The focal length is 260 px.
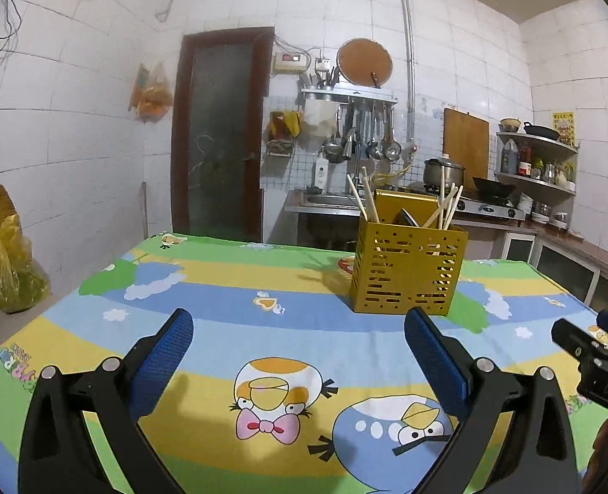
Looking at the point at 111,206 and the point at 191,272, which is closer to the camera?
the point at 191,272

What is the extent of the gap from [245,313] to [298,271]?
0.530 ft

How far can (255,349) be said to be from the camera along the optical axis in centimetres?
26.7

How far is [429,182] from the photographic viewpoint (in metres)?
1.276

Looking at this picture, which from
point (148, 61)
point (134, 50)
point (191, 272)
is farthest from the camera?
point (148, 61)

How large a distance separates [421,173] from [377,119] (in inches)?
18.28

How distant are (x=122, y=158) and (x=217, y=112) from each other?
69.0cm

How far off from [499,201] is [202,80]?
2055 millimetres

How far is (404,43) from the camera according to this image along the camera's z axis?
1277 mm

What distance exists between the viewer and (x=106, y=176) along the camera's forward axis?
114.0cm

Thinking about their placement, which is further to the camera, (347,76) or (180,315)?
(347,76)

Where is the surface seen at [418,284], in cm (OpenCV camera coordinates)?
(15.9, 5.3, 33.3)

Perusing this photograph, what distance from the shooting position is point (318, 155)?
1.507 meters

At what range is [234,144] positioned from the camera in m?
1.518

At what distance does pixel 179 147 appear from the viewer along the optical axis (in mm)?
1504

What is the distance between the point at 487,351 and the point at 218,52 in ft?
6.408

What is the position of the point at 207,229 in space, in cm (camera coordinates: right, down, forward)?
(-66.4, -12.0, 169.0)

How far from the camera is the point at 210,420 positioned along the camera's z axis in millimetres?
170

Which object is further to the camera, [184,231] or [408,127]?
[184,231]

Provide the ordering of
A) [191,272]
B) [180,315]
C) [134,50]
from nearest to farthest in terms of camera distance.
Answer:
[180,315], [191,272], [134,50]

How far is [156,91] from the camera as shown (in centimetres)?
122.5

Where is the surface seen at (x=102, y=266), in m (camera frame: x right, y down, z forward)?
(-1.179, 0.123, 1.179)

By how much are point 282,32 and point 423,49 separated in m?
0.993
